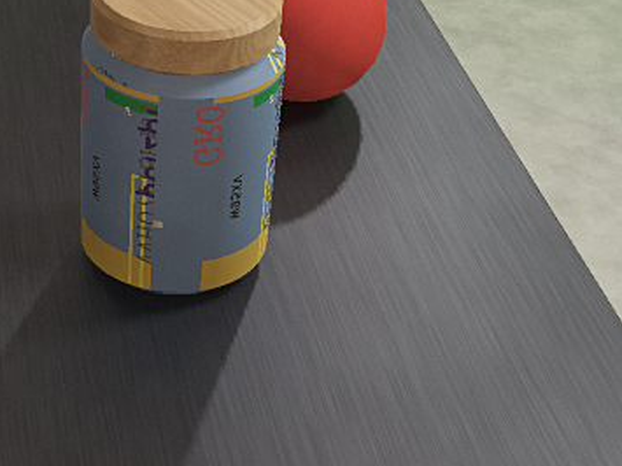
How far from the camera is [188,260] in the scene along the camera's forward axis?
45.9cm

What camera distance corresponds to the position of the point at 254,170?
1.485 feet

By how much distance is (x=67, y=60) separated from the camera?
1.930ft

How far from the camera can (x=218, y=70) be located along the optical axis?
42.3 centimetres

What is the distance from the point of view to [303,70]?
54.7 centimetres

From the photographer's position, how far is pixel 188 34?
0.414 m

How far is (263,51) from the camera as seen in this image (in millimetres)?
431

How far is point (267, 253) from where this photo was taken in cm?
49.8

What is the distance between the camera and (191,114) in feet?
1.398
